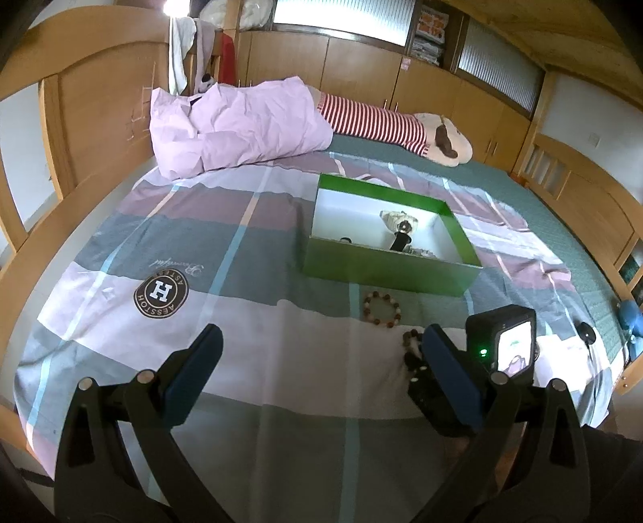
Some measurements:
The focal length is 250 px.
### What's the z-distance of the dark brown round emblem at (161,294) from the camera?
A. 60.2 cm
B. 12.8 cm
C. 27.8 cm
C.

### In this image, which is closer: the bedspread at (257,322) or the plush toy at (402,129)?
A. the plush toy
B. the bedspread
B.

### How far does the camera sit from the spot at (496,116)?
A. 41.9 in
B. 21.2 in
A.

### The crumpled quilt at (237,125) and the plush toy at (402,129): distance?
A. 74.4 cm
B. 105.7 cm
A.

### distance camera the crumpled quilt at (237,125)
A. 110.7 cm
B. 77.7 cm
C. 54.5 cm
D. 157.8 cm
C.

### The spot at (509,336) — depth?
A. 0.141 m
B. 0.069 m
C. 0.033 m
A.

